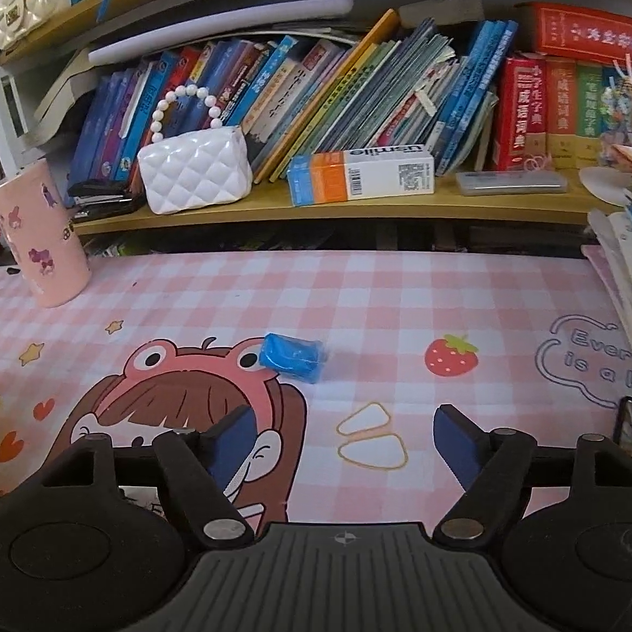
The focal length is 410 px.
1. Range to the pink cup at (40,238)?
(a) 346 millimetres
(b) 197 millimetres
a
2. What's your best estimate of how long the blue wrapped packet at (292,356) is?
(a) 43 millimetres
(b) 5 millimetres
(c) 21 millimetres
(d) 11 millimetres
a
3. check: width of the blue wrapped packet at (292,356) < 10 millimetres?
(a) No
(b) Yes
a
